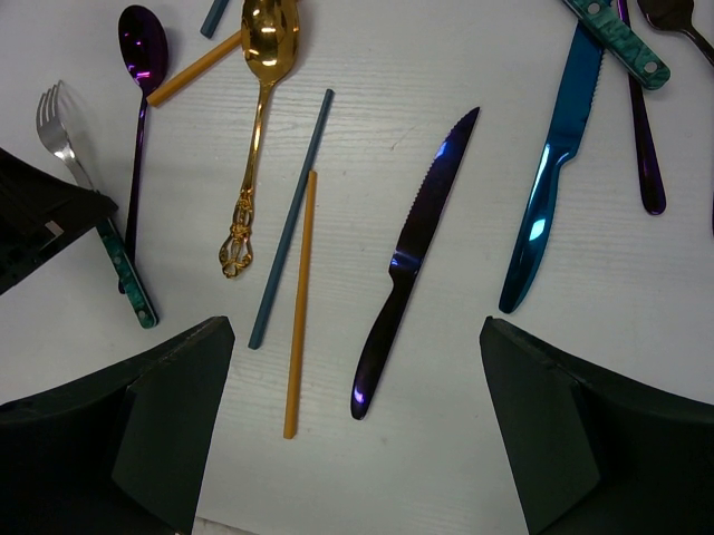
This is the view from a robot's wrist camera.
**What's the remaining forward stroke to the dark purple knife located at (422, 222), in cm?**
12

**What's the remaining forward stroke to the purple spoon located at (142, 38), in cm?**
23

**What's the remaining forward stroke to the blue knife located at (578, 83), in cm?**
16

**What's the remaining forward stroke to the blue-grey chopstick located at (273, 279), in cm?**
11

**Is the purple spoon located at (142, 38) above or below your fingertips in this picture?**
above

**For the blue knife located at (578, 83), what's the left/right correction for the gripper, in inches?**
right 5

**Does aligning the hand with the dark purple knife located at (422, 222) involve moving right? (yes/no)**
yes

